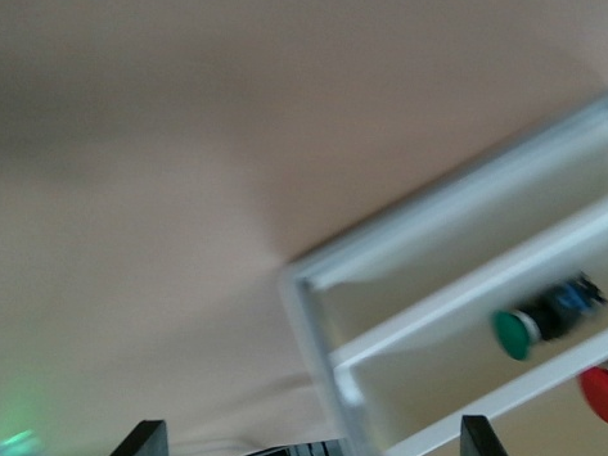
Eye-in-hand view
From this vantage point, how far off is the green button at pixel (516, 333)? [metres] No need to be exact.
About 0.33 metres from the camera.

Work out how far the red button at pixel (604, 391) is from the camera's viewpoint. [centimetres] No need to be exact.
Maybe 28 centimetres.

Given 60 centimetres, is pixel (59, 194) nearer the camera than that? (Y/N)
Y

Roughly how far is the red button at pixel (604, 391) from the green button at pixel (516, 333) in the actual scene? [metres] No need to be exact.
Roughly 0.07 metres.

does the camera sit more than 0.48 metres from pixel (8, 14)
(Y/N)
N

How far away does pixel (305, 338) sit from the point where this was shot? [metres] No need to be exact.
Around 0.34 metres.

